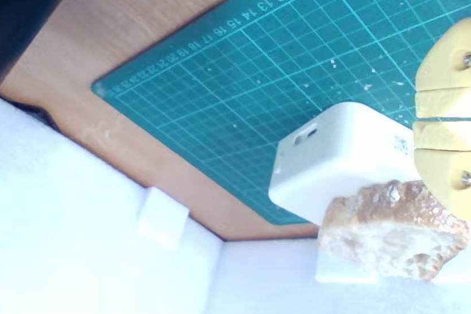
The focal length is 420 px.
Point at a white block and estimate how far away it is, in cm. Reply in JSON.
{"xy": [164, 213], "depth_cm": 61.9}
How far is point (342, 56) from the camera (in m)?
0.31
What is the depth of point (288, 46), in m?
0.32
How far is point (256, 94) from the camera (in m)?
0.37
